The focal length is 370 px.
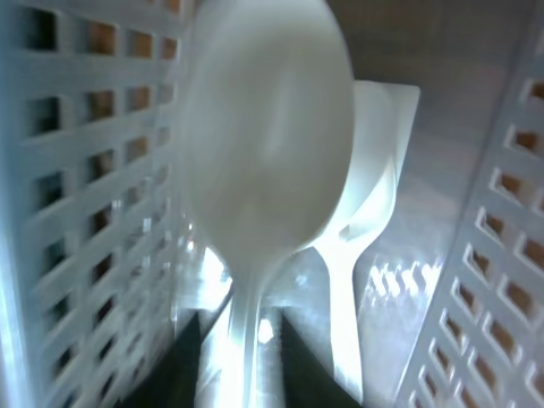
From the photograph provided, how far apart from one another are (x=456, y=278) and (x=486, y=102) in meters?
0.063

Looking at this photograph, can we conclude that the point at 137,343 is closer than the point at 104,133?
No

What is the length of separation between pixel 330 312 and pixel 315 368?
3.80 inches

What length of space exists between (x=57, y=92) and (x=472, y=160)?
13.0cm

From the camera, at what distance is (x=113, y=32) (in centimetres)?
7.3

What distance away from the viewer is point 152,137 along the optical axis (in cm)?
10.4

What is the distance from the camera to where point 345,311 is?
0.510 feet

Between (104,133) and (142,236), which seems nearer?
(104,133)

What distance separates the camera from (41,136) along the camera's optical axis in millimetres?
56

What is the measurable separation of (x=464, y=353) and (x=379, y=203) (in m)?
0.058

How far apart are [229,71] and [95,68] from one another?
0.200 ft

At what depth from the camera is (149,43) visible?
0.091m

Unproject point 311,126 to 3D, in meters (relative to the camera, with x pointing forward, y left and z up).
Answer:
(0.130, -0.013, 0.027)

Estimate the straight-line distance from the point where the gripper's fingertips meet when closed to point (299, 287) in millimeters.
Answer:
63

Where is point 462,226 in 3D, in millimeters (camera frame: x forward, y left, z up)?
(142, -70, -8)

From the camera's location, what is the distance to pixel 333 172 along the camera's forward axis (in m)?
0.133

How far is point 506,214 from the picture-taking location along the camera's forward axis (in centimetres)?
12.1

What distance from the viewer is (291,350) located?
0.247 ft

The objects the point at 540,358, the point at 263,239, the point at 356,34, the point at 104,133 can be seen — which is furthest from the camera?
the point at 263,239

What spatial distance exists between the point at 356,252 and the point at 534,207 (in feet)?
0.189

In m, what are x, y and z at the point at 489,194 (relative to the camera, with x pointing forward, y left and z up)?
(0.132, -0.073, 0.003)

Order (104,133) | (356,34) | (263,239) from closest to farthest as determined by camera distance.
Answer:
(104,133) → (356,34) → (263,239)

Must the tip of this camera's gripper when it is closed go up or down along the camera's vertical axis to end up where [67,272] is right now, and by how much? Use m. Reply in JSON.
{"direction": "up", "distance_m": 0.021}

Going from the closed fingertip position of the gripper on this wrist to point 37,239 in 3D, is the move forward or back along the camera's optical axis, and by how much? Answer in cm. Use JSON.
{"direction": "back", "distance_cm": 3.6}

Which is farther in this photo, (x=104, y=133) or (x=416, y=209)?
(x=416, y=209)

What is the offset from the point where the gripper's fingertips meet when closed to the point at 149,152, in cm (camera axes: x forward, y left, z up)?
(0.8, 2.5, 4.9)

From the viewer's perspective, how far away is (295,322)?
0.158 meters
